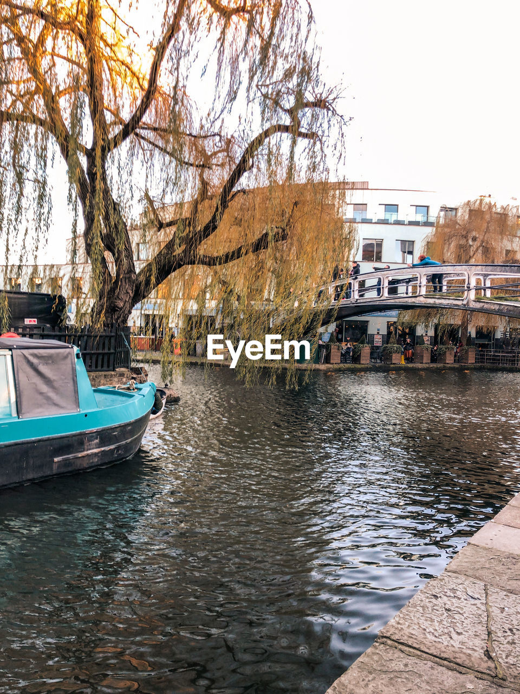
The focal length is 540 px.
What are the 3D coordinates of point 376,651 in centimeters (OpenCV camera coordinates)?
(58, 153, 272)

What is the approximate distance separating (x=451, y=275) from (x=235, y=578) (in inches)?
1153

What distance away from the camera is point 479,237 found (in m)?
33.8

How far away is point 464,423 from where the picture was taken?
42.5 feet

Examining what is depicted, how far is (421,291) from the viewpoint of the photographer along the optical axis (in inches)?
948

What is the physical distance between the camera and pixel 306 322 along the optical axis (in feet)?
42.8

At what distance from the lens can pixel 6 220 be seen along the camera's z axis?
8570 mm

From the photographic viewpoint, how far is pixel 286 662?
11.5 ft

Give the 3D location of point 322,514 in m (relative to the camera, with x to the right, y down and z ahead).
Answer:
(0.73, 1.96, 6.32)

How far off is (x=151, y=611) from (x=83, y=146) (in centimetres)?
751

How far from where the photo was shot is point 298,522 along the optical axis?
602cm

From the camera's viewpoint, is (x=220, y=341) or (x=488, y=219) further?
(x=488, y=219)

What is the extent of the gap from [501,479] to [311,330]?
8934mm

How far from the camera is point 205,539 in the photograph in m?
5.47

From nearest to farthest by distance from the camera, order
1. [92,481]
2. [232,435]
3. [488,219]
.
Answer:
1. [92,481]
2. [232,435]
3. [488,219]

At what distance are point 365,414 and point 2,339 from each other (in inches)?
369

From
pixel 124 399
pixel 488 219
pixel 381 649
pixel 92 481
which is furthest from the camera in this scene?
pixel 488 219

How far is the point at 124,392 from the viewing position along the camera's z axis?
9.26 m

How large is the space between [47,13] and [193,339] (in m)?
6.82

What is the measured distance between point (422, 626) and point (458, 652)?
0.29 metres

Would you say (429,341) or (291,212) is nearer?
(291,212)

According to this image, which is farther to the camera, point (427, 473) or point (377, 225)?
point (377, 225)

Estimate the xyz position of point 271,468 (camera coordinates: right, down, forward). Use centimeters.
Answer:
(18, 186, 832)
